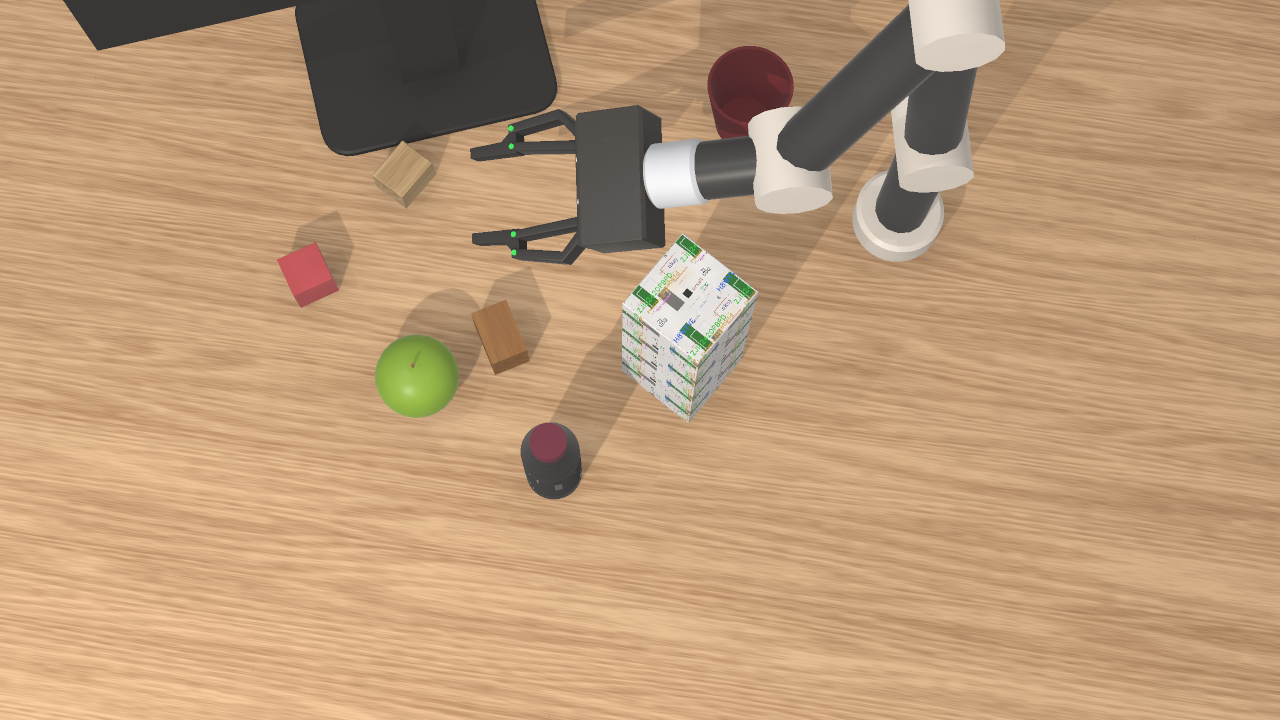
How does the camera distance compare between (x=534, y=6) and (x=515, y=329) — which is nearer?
(x=515, y=329)

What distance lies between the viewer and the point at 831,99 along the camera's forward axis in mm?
1239

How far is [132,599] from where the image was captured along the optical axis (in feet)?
4.84

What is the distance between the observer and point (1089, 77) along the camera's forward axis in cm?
160.7

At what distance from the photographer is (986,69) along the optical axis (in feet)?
5.28

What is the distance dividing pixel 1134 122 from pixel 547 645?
2.350 feet

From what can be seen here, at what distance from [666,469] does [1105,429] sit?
387 millimetres

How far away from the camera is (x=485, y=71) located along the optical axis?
1592 mm

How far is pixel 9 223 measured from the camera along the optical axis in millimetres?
1560

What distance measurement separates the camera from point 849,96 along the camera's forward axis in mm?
1223

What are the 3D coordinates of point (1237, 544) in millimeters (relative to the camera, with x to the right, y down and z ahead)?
(516, 159, 1497)

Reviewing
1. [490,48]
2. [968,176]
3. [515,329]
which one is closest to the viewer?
[968,176]

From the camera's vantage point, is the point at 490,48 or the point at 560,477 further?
the point at 490,48

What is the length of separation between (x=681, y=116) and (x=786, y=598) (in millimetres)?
450

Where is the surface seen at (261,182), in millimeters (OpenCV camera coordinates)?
(-343, -161, 1573)

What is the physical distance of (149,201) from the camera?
1567 mm

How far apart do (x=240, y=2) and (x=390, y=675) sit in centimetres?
57.3
